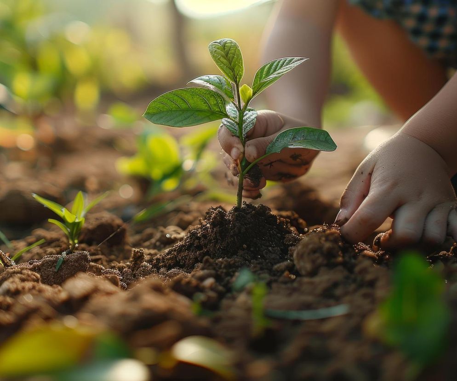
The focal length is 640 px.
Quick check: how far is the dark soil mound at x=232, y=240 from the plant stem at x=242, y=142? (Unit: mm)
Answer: Best guess: 68mm.
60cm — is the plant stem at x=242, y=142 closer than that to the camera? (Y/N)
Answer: Y
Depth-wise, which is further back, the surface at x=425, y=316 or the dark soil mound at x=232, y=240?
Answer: The dark soil mound at x=232, y=240, I'd say.
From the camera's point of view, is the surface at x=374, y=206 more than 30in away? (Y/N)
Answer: N
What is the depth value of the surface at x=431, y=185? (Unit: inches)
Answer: Close to 17.6in.
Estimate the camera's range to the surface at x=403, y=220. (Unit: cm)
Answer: Looks like 43.2cm.
